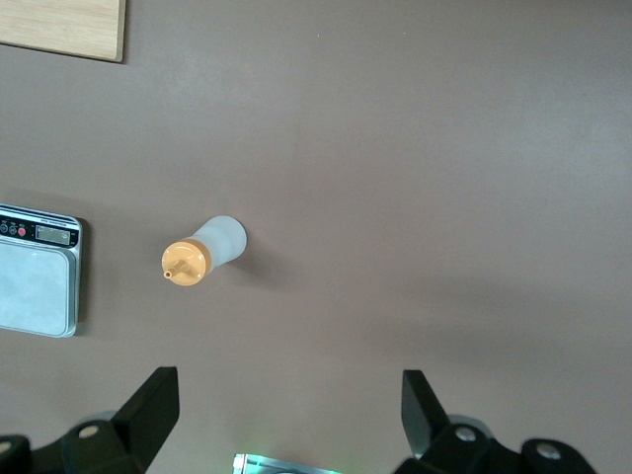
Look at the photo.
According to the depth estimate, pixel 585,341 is 58.7 cm from the camera.
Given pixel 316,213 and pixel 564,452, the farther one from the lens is pixel 316,213.
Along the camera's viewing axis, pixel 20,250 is 58.3 cm out.
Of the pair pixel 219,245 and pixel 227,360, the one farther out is pixel 227,360.
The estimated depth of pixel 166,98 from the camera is 55.9 cm.
